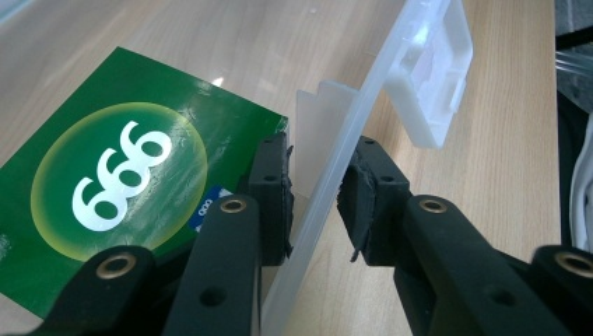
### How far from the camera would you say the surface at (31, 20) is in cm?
23.0cm.

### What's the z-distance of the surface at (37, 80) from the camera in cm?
20.8cm.

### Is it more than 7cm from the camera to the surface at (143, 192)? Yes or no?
Yes.

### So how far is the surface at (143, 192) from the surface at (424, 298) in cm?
8.7cm.

